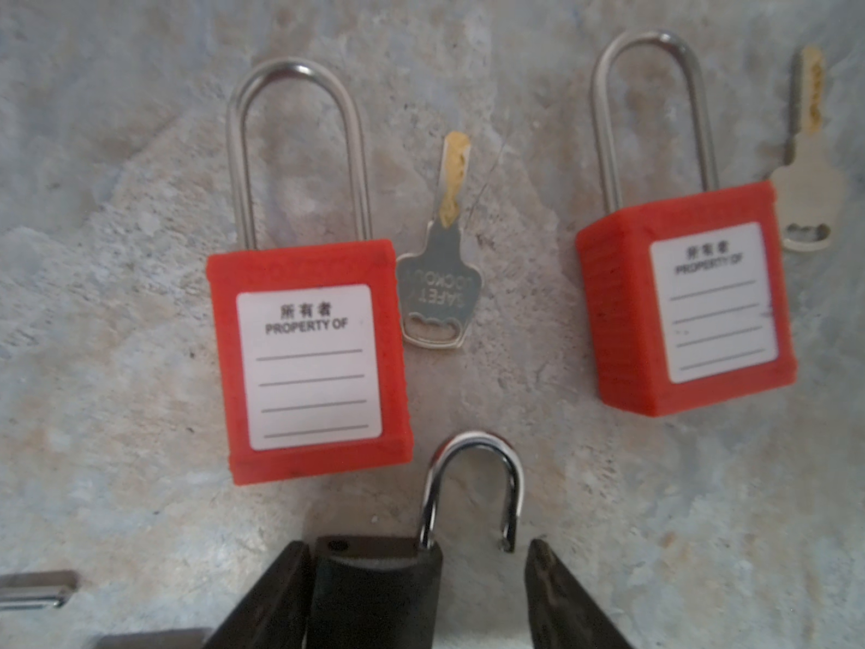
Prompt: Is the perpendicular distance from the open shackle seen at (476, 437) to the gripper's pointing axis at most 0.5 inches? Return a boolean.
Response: false

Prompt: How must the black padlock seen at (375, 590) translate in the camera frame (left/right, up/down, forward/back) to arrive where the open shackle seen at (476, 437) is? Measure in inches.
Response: right by 1.0 inches, up by 1.1 inches, forward by 0.7 inches

